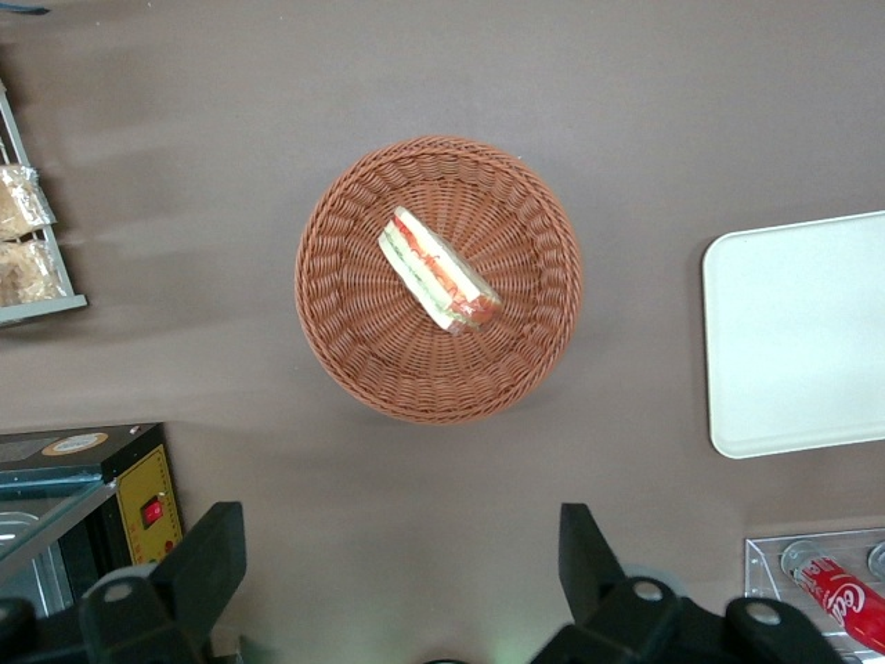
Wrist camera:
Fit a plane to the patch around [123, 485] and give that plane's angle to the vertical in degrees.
1
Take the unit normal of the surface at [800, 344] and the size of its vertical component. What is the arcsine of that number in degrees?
90
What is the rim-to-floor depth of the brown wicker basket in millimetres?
48
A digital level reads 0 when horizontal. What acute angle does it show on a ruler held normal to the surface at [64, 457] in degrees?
2
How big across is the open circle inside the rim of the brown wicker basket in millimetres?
274
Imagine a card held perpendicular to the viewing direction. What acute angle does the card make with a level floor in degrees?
11
